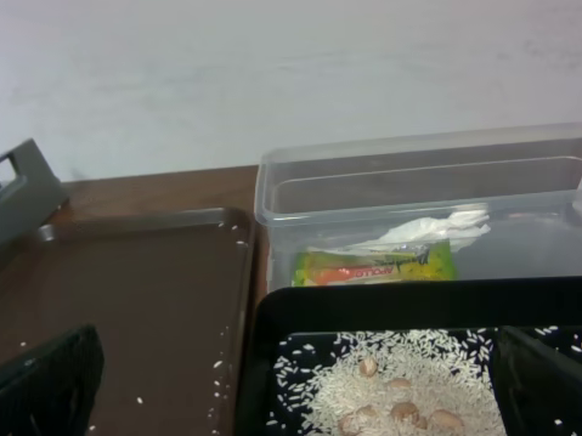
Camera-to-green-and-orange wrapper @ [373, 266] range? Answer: roughly 32.5 cm
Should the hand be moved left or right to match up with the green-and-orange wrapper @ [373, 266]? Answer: right
